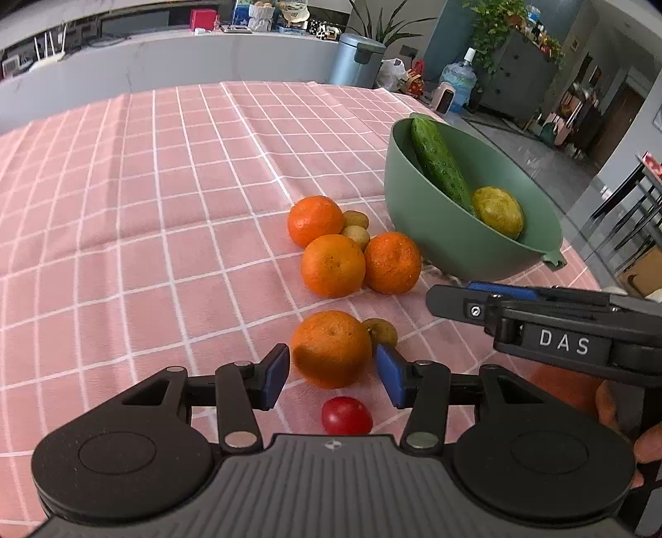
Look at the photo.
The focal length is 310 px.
- the cherry tomato @ column 346, row 415 camera depth: 156mm
- camera-to-pink checked tablecloth @ column 145, row 206 distance: 229mm
- the spot at pixel column 151, row 229 z distance from camera: 217mm
- the orange @ column 331, row 350 distance to camera: 145mm
- depth order the spot at pixel column 179, row 199 vs the small brown fruit @ column 381, row 331 - farther: the spot at pixel column 179, row 199
